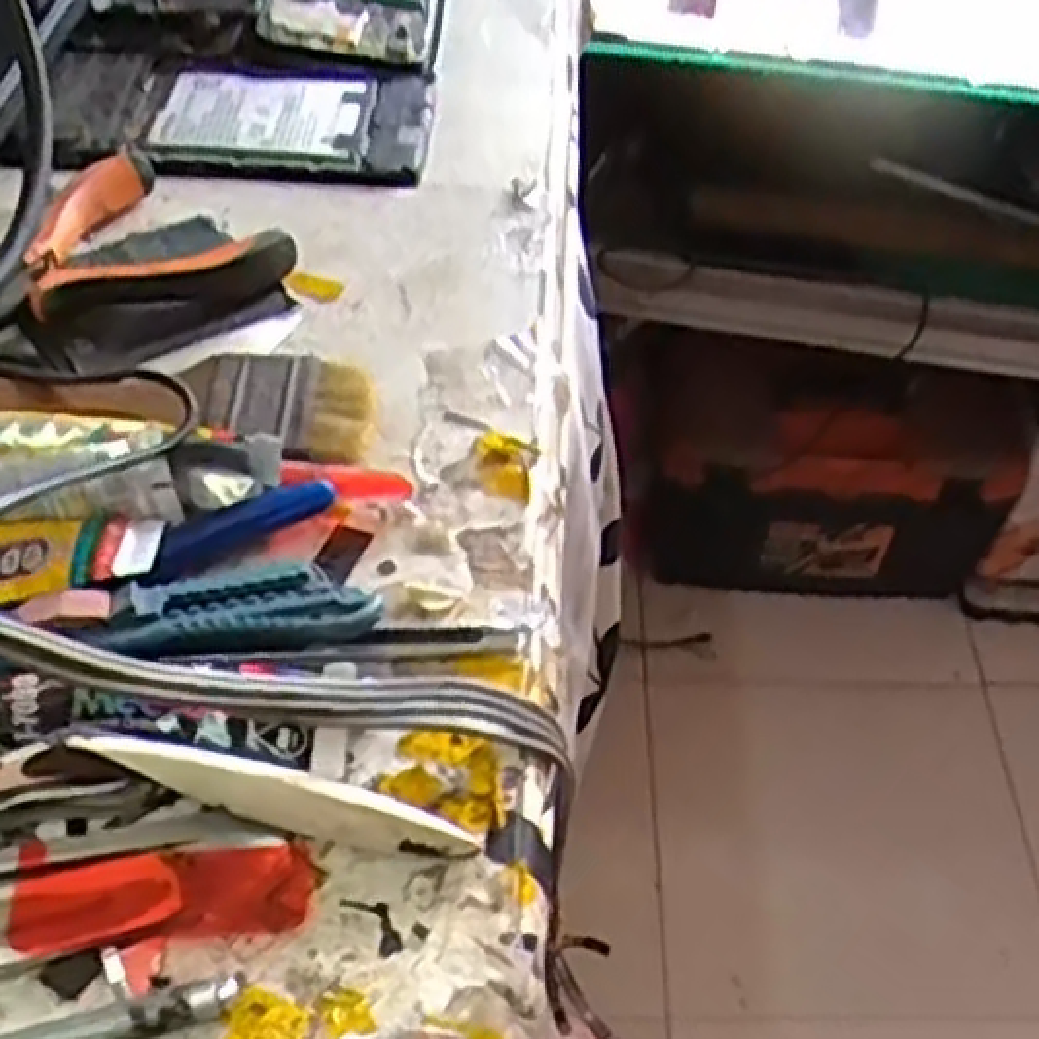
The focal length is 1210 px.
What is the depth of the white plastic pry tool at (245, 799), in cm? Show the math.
Opposite edges: (64, 742), (478, 851)
Physical size parallel to the image plane ≈ 10.3 cm
Apparent size = √((478 - 64)² + (851 - 742)²) = 428 px
Depth = focal length × physical size / apparent size = 1210 × 10.3 / 428 = 29.1 cm
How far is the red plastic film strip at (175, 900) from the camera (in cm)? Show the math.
Opposite edges: (0, 917), (320, 881)
Physical size parallel to the image plane ≈ 7.8 cm
Apparent size = √((320 - 0)² + (917 - 881)²) = 322 px
Depth = focal length × physical size / apparent size = 1210 × 7.8 / 322 = 29.3 cm
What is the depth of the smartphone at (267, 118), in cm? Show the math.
Opposite edges: (54, 104), (434, 125)
Physical size parallel to the image plane ≈ 15.5 cm
Apparent size = √((434 - 54)² + (125 - 104)²) = 381 px
Depth = focal length × physical size / apparent size = 1210 × 15.5 / 381 = 49.2 cm
